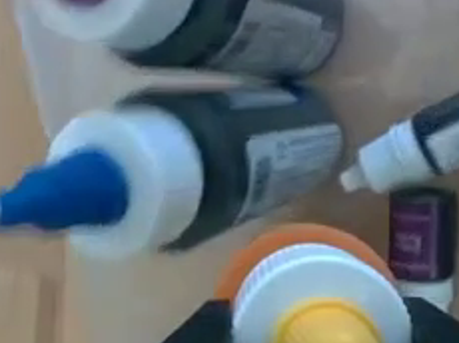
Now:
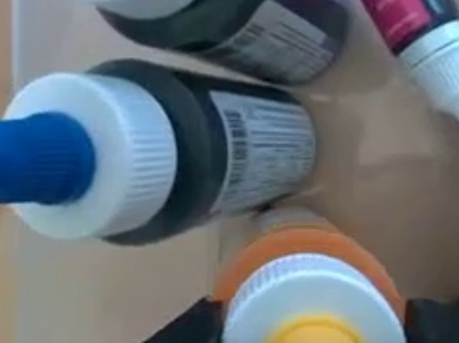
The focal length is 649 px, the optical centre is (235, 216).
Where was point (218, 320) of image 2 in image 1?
on the gripper
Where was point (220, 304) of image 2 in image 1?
on the gripper
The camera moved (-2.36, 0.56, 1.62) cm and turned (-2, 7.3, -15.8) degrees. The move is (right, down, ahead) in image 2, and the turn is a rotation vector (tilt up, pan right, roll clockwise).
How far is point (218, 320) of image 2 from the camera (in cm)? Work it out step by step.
In image 1: it moves with the camera, so can't triangulate
Depth by eye ~ 9.6 cm
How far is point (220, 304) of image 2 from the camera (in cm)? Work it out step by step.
In image 1: it moves with the camera, so can't triangulate
Depth by eye ~ 10.5 cm
